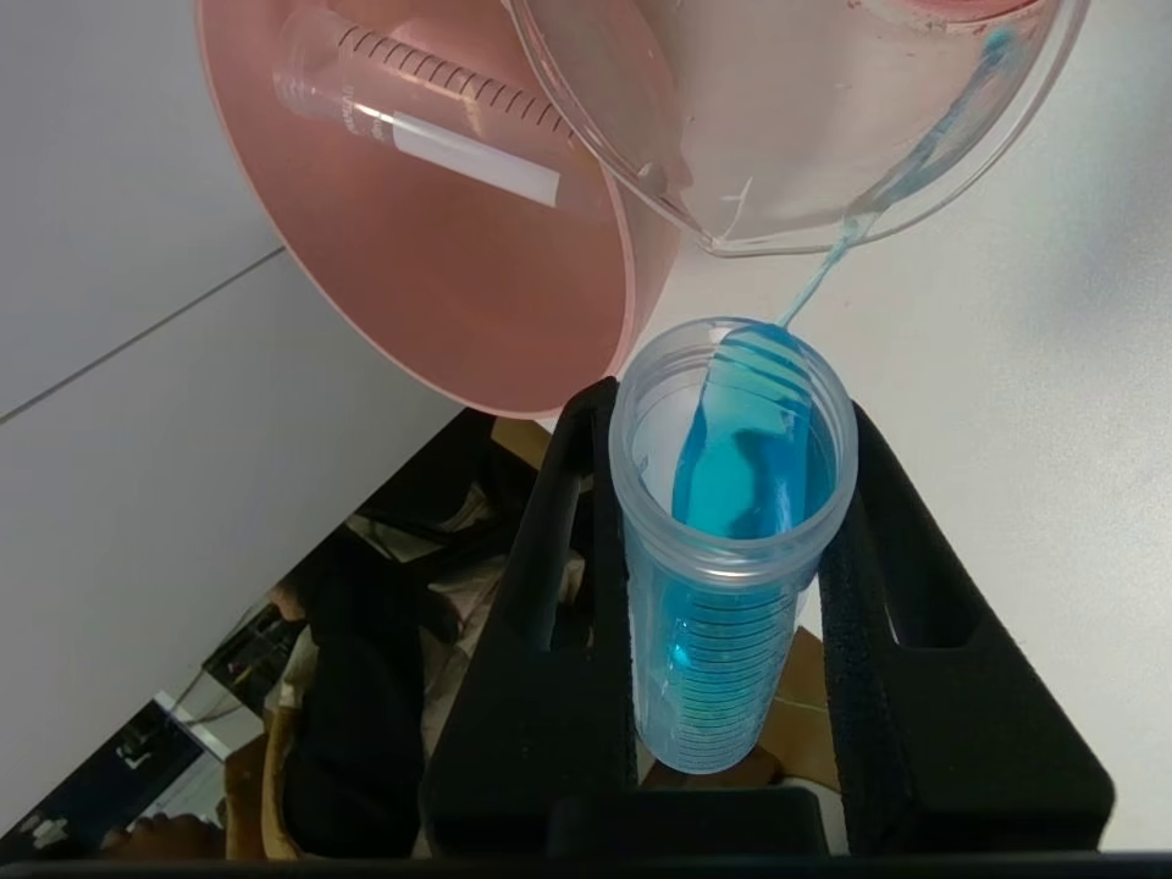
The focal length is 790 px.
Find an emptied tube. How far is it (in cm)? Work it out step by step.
Pixel: (469, 123)
Edge pixels: (431, 162), (465, 69)
Apparent size = sqrt((465 - 431)^2 + (162 - 69)^2) = 99 px
Actual size: about 2.8 cm
Distance from the camera = focal length * actual size / apparent size = 790 * 2.8 / 99 = 22.3 cm
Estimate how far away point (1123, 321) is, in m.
0.207
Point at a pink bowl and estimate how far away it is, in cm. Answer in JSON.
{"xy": [496, 288], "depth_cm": 28.1}
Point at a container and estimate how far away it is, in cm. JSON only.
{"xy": [713, 584], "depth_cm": 10.1}
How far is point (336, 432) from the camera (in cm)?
61.1
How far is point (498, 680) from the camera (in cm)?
7.6
